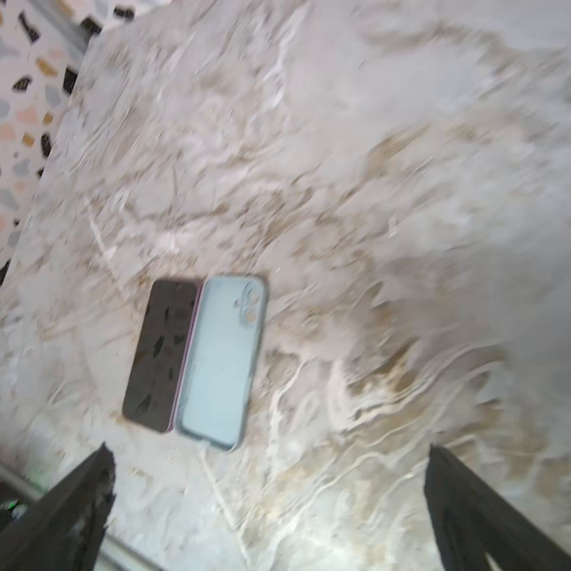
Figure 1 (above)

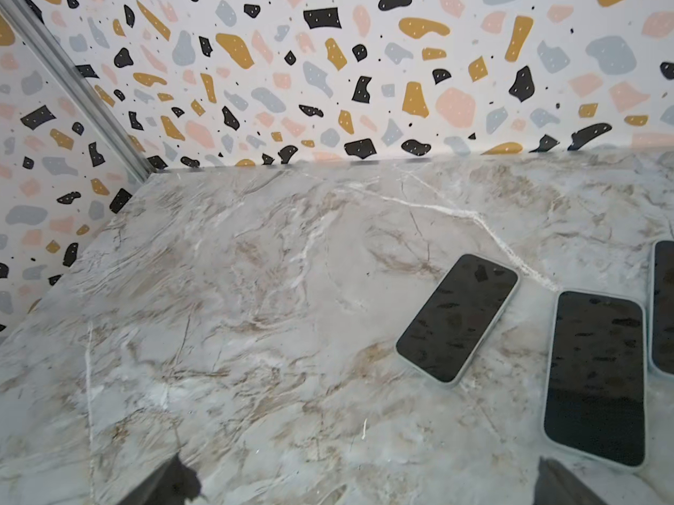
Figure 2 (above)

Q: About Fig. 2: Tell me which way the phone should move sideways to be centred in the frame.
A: left
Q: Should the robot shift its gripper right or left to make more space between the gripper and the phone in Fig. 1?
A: right
